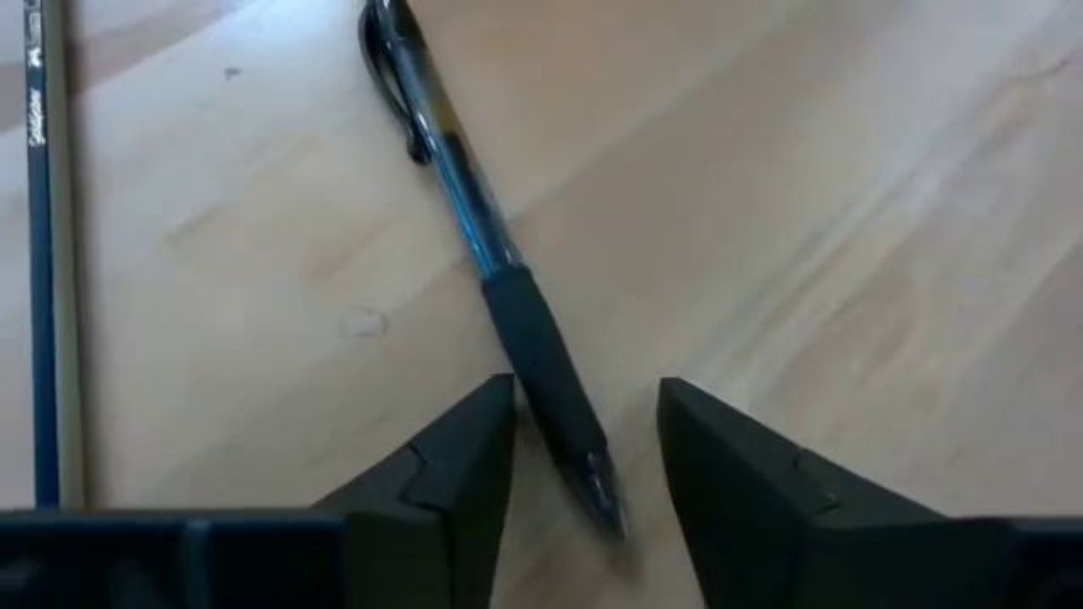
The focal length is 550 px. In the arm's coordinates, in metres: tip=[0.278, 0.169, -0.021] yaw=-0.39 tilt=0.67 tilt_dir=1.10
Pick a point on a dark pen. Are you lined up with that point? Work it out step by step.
Dark pen: pixel (491, 279)
Spot straight below the gripper: (595, 404)
Offset right in the image ≈ -0.020 m
Offset up in the image ≈ 0.020 m
Image right, in the arm's axes = (cos(yaw), sin(yaw)) = (cos(-0.39), sin(-0.39)) = (0.925, -0.380)
Image up, in the arm's axes = (-sin(yaw), cos(yaw)) = (0.380, 0.925)
Move = offset right * image right + offset up * image up = -0.020 * (0.925, -0.380) + 0.020 * (0.380, 0.925) = (-0.011, 0.026) m
New position = tip + move = (0.278, 0.169) + (-0.011, 0.026) = (0.267, 0.195) m
Length of the move = sqrt((-0.011)^2 + 0.026^2) = 0.028 m
Lined up (within 0.02 m)? 0.028 >= 0.02, so no
